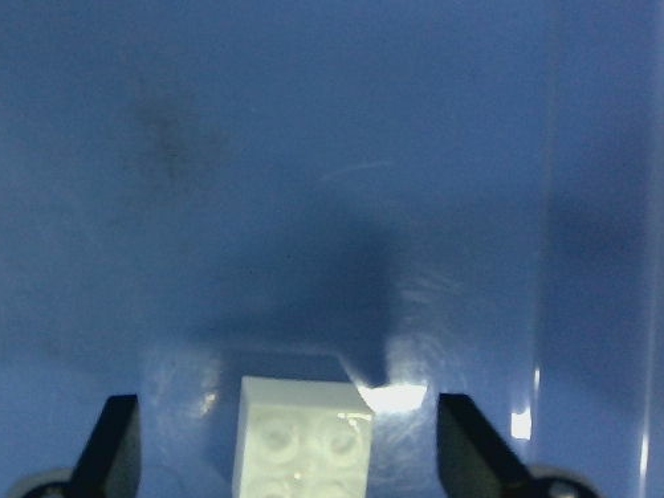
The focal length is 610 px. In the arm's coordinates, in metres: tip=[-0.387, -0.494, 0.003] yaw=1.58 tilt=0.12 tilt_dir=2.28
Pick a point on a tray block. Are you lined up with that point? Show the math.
Tray block: pixel (302, 448)
Spot straight below the gripper: (292, 413)
Error right in the image ~ 0.001 m
Error up in the image ~ -0.006 m
Image right, in the arm's axes = (cos(yaw), sin(yaw)) = (cos(1.58), sin(1.58)) = (-0.009, 1.000)
Image up, in the arm's axes = (-sin(yaw), cos(yaw)) = (-1.000, -0.009)
Move = error right * image right + error up * image up = 0.001 * (-0.009, 1.000) + (-0.006) * (-1.000, -0.009) = (0.006, 0.001) m
Target = tip + move = (-0.387, -0.494) + (0.006, 0.001) = (-0.381, -0.493) m
Length of the move = sqrt(0.006**2 + 0.001**2) = 0.006 m
Lined up (within 0.02 m)? 0.006 < 0.02, so yes
